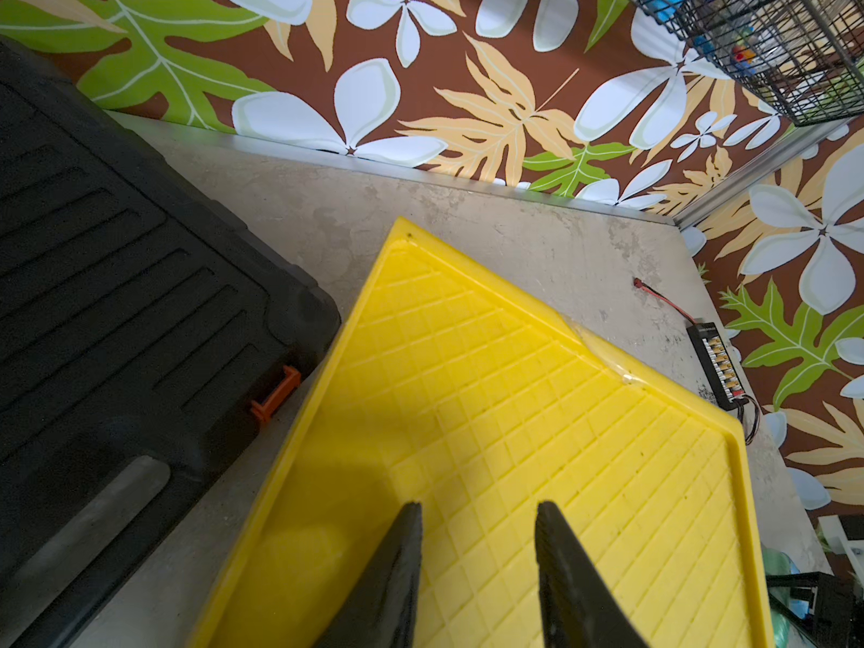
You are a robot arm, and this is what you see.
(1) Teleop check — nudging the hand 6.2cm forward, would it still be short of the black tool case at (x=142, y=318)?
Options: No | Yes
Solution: Yes
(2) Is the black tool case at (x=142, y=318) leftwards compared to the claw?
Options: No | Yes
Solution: Yes
